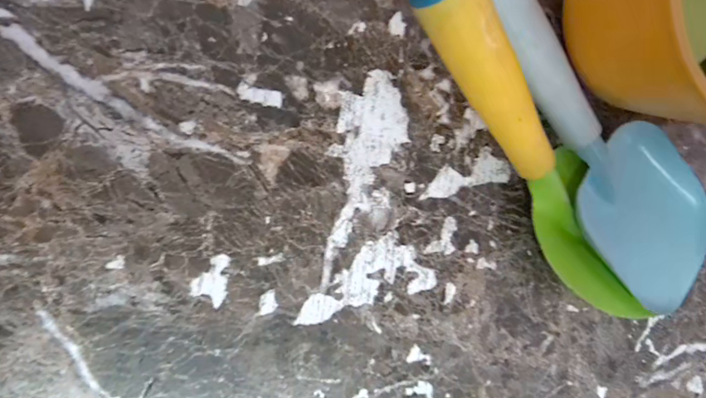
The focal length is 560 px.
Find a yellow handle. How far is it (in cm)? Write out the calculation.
Position in the image: (464, 26)
Endpoints: (467, 98), (519, 66)
Size in the image = sqrt((519 - 467)**2 + (98 - 66)**2) = 61 px
Physical size ~ 2.2 cm
Depth = focal length * physical size / size in the image = 560 * 2.2 / 61 = 20.2 cm
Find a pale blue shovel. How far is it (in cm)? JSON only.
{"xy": [640, 195], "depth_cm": 27.7}
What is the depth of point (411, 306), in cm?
24.5
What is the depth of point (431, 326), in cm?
25.0
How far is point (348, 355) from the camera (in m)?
0.235
